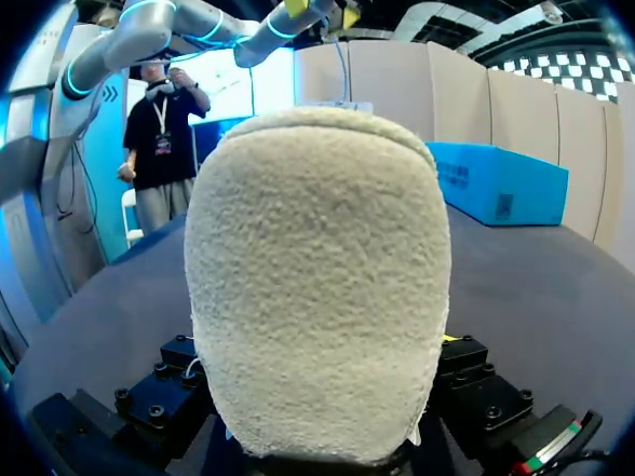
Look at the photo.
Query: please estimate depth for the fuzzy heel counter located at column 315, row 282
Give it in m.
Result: roughly 0.05 metres
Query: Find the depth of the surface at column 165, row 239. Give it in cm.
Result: roughly 34 centimetres
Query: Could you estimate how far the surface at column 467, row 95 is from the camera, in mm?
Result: roughly 1375 millimetres
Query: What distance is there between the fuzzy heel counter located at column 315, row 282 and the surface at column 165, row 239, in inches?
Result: roughly 16 inches
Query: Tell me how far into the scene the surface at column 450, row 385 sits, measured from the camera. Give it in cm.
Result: roughly 5 centimetres
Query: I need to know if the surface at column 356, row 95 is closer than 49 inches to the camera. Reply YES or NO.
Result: NO
